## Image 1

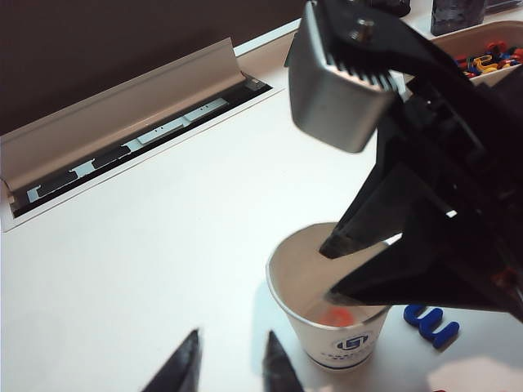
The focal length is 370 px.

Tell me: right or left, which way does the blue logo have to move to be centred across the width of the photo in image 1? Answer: left
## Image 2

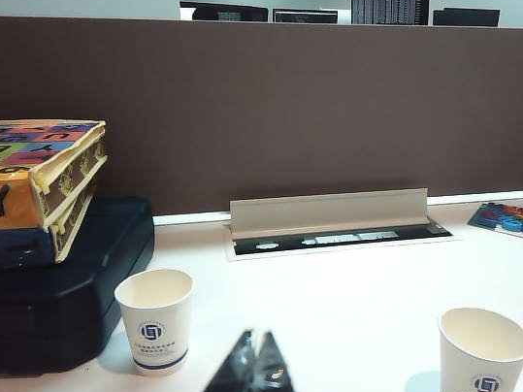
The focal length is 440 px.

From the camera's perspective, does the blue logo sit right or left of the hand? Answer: right
